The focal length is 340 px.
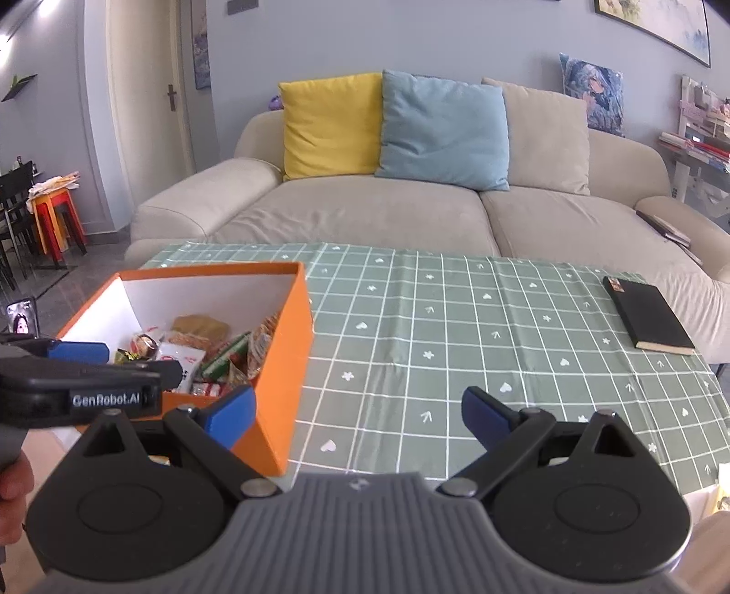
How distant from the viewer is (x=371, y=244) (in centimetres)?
71.0

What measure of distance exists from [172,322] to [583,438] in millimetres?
512

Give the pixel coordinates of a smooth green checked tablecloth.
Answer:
(456, 329)

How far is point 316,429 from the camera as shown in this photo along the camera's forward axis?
0.341 m

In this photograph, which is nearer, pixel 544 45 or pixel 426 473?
pixel 426 473

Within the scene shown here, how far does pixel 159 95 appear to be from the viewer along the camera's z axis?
1988 mm

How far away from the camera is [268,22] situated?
3.624 feet

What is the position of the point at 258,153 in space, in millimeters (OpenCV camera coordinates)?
(-426, -640, 1262)

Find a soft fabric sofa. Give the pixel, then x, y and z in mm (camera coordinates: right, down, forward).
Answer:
(365, 215), at (11, -225, 807)

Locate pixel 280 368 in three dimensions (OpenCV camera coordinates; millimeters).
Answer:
(-73, 53, 299)

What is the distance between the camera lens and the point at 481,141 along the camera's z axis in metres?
0.956

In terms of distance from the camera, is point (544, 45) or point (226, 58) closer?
point (544, 45)

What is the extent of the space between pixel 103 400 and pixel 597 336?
0.568 metres

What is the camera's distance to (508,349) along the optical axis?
427 millimetres

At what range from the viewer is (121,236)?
6.232ft

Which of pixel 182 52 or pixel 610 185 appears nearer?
pixel 610 185

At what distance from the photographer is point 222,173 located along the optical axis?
1054 millimetres

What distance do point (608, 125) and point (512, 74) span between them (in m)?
0.478

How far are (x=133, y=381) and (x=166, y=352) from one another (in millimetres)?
281
